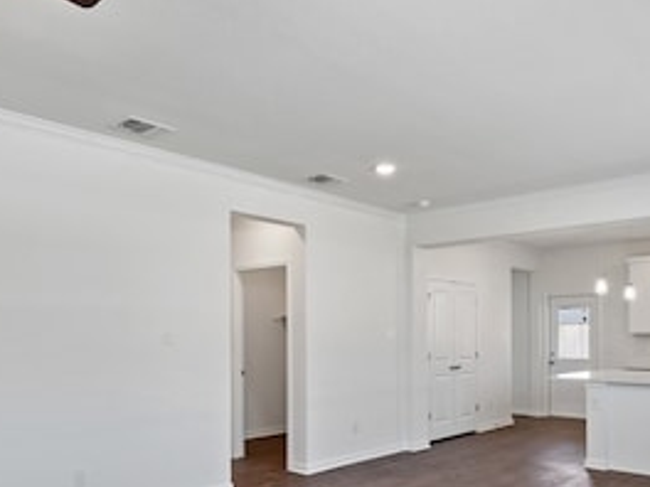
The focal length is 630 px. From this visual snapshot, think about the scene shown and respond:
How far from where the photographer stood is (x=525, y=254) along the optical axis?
32.6 ft

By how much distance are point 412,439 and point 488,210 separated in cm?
268

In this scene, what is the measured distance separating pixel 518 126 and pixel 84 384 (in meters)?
3.40

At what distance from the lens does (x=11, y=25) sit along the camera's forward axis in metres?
3.00

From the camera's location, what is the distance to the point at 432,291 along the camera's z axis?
25.7 feet

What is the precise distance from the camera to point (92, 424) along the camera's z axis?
165 inches

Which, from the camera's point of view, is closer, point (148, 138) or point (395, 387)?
point (148, 138)

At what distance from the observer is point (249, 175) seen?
18.3ft

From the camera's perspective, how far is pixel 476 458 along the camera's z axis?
649 cm

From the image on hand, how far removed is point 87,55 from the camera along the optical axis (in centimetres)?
329

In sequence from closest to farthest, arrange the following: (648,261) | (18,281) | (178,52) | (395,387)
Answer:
(178,52)
(18,281)
(395,387)
(648,261)

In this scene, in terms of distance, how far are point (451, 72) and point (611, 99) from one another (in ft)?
3.48

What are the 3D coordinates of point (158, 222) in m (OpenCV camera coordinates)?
(-1.27, -0.12, 4.84)

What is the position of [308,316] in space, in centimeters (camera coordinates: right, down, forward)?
(-16, 75, 607)

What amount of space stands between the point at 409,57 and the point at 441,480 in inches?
151

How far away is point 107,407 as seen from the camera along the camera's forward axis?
169 inches

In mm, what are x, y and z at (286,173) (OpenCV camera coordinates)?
(-331, -548, 5507)

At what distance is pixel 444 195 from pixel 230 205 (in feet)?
7.19

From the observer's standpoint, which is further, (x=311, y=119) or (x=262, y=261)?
(x=262, y=261)

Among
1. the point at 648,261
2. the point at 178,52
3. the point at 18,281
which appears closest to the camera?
the point at 178,52

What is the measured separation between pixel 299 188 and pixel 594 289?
18.7 ft

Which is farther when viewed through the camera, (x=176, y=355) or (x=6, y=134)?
(x=176, y=355)

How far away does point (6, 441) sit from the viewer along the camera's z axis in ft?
12.3
